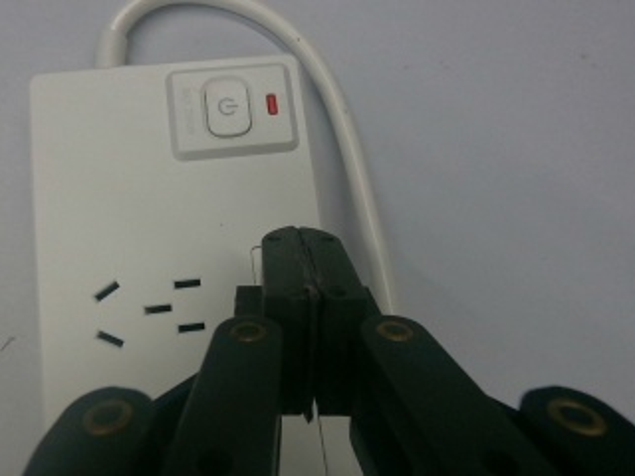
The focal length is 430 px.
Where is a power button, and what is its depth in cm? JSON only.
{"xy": [227, 90], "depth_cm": 13.2}
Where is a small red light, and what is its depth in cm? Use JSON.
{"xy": [270, 96], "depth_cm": 13.2}
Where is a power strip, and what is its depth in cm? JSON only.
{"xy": [173, 167], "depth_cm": 13.0}
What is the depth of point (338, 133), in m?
0.154
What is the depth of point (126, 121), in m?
0.131
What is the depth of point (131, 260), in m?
0.126
